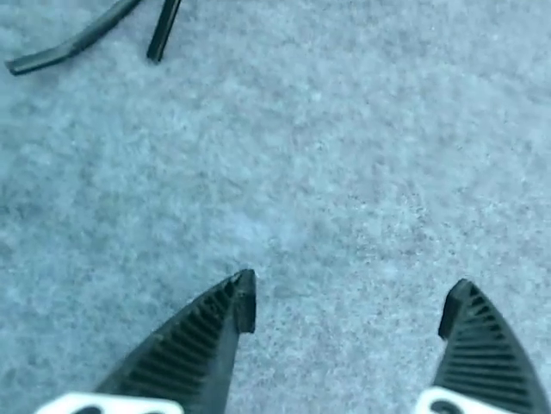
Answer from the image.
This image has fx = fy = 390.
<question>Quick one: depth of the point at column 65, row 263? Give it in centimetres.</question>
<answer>~12.8 centimetres.</answer>
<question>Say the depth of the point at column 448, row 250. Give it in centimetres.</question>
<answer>~16.3 centimetres.</answer>
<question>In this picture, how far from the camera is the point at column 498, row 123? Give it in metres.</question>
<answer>~0.183 metres.</answer>
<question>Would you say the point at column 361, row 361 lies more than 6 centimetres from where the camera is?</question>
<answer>Yep.</answer>
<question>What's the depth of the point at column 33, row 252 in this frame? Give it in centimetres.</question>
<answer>~12.7 centimetres.</answer>
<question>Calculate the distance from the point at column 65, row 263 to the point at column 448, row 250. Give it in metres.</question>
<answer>~0.145 metres.</answer>
